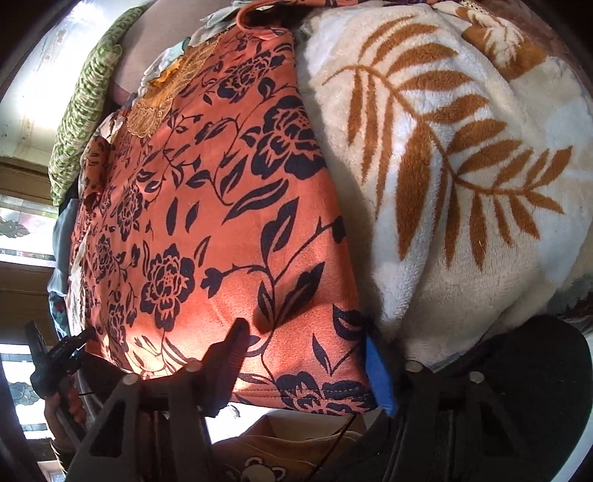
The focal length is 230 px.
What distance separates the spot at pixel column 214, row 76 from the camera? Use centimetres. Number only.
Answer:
18.9
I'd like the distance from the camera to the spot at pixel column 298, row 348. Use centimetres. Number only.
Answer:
10.7
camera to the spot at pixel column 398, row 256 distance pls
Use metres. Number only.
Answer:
0.091
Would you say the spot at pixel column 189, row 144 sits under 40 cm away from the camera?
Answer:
Yes
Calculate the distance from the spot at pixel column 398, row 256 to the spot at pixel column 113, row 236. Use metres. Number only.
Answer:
0.320
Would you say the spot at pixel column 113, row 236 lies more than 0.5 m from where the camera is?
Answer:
No
